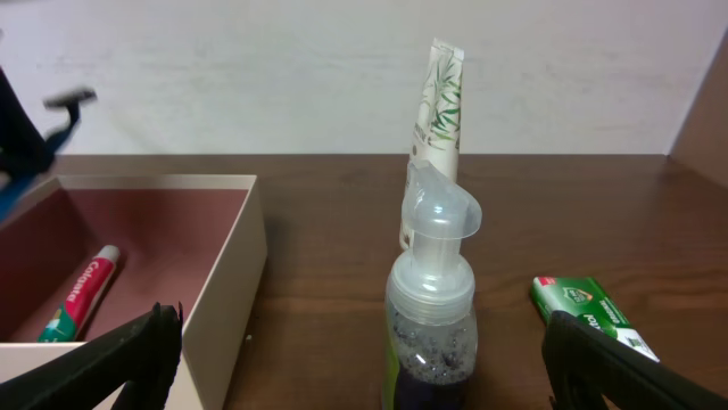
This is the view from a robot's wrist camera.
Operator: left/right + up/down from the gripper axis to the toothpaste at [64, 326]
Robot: left by 23.1 centimeters, then down by 13.4 centimeters
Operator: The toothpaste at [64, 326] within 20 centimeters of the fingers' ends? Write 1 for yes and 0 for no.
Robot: 0
